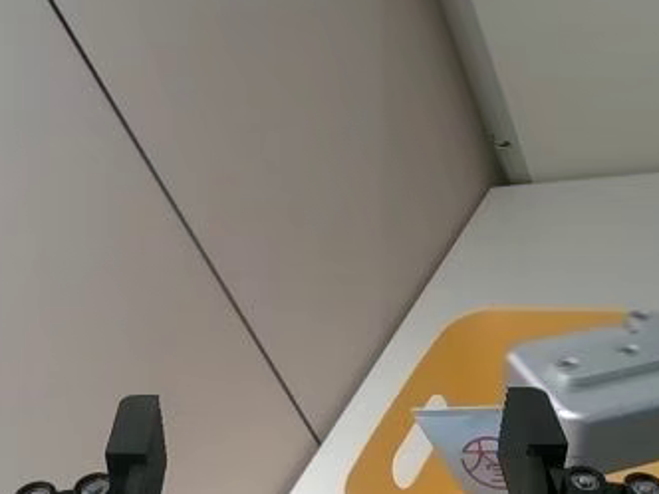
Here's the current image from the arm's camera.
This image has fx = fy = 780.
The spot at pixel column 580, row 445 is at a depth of 207 mm.
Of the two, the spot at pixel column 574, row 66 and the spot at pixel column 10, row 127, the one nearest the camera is the spot at pixel column 10, row 127.
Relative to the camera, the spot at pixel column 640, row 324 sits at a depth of 237 mm.
